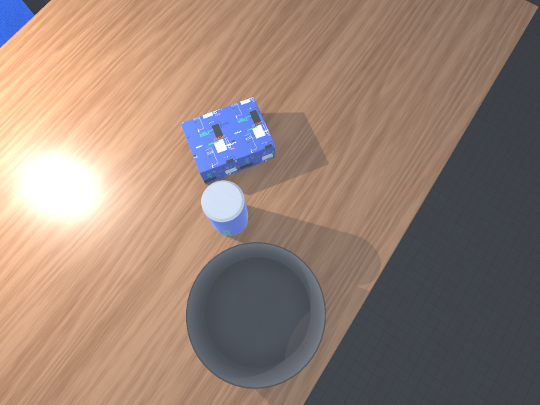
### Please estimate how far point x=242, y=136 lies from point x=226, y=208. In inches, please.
6.3 inches

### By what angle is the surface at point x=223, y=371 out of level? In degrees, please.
86 degrees

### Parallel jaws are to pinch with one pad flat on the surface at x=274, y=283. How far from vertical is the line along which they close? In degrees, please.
0 degrees

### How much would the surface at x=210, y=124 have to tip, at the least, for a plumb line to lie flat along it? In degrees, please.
90 degrees

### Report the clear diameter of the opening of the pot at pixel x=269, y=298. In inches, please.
7.9 inches

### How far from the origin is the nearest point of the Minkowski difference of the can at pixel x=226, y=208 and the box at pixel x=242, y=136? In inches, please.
1.8 inches

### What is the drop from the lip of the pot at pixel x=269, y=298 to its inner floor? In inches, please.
3.6 inches

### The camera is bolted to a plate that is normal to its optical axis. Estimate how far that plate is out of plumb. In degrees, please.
74 degrees

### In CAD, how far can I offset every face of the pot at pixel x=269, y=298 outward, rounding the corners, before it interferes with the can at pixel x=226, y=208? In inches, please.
1.3 inches

